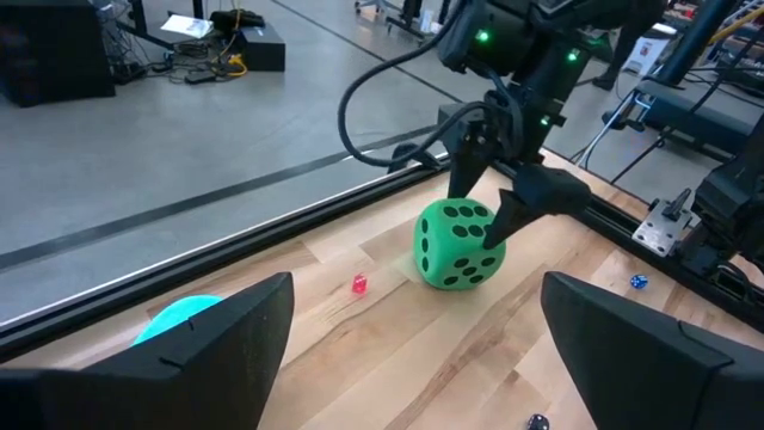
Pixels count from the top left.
### Compute the distance along the gripper's forward axis from the finger tips to the green die.
About 0.274 meters

### Which direction and how far sideways to align the fingertips with the green die?
0.065 meters to the right

